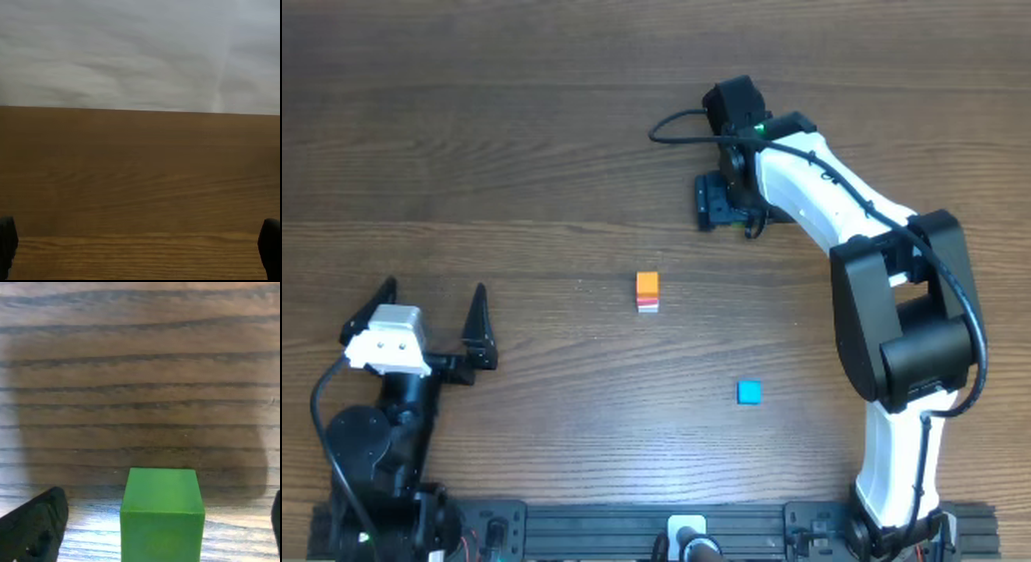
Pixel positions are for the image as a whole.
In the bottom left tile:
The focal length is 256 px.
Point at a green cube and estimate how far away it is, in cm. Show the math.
Location: (162, 514)
Edges: (120, 514), (204, 514)
Span in the image = 204 - 120 = 84 px
True span ~ 2.6 cm
Depth = focal length * true span / span in the image = 256 * 2.6 / 84 = 7.9 cm
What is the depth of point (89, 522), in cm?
11.1
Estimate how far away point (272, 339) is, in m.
0.09
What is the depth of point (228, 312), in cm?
8.8
